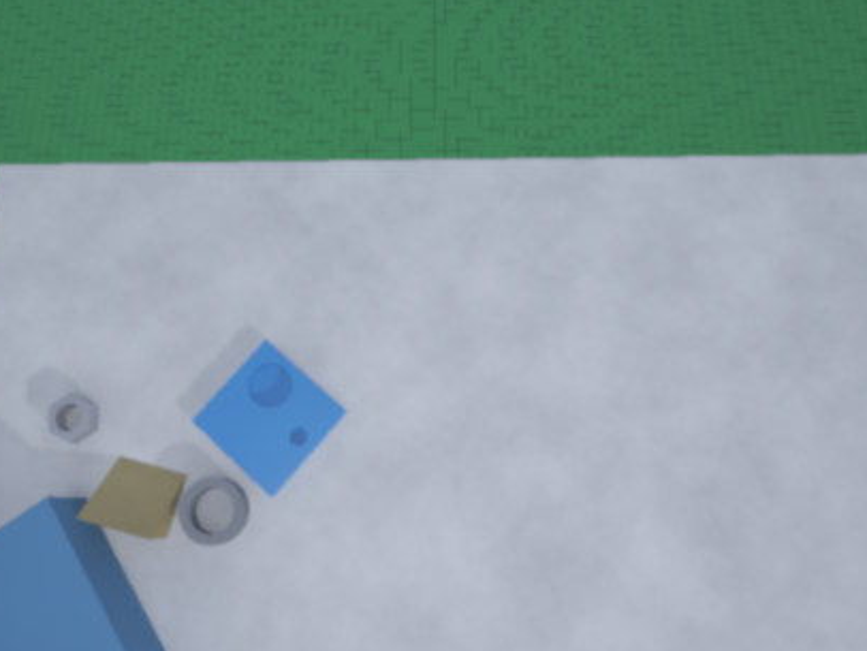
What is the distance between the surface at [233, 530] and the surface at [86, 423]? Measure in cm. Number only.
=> 13.9
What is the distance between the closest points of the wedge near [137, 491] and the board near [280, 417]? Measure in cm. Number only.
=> 3.1
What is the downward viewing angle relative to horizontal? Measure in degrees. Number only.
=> 77
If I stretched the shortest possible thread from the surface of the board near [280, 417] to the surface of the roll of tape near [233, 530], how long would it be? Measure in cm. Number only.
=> 1.1
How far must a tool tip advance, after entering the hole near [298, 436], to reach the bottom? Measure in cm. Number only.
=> 0.7
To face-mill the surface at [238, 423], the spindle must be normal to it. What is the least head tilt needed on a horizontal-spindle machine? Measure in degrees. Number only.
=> 90
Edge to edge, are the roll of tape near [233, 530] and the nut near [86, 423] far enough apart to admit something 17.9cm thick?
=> no
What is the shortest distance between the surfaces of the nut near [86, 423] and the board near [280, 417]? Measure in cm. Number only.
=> 7.6
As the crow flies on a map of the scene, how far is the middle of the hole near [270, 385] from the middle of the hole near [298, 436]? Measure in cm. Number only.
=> 4.4
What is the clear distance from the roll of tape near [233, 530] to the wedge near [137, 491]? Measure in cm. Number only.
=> 0.7
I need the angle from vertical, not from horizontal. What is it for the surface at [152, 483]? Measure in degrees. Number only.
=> 51
